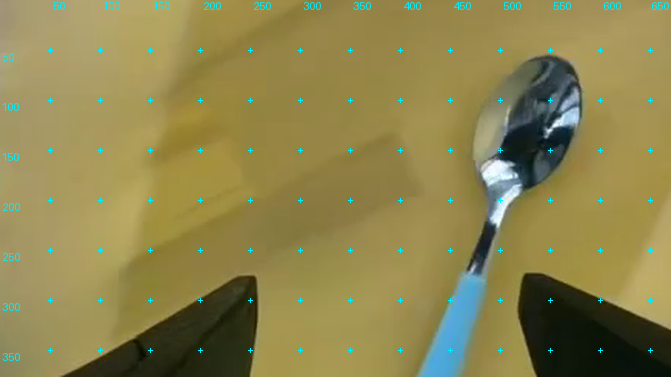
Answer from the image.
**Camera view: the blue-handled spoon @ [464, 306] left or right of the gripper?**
Right.

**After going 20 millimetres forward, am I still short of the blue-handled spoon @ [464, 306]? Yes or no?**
Yes.

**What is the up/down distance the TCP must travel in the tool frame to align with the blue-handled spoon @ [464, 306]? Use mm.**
33 millimetres down.

